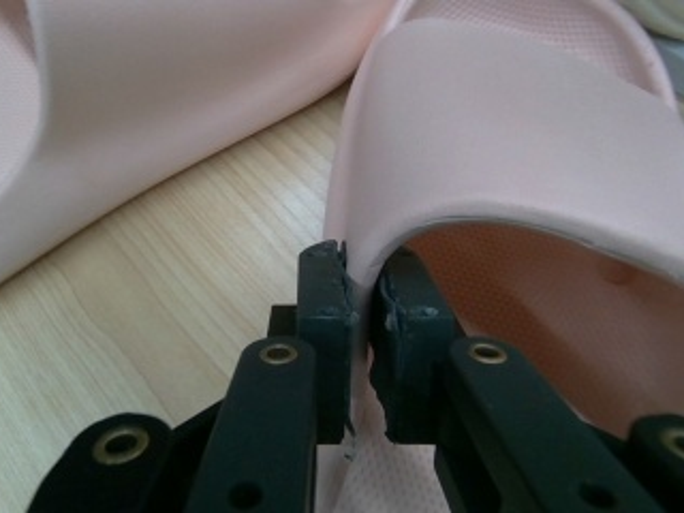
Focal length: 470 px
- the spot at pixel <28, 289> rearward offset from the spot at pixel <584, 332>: 3.2 cm
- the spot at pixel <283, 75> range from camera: 16.1 cm
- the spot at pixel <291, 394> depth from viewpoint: 6.2 cm
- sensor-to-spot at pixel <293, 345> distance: 7.1 cm
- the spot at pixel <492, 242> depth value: 14.2 cm
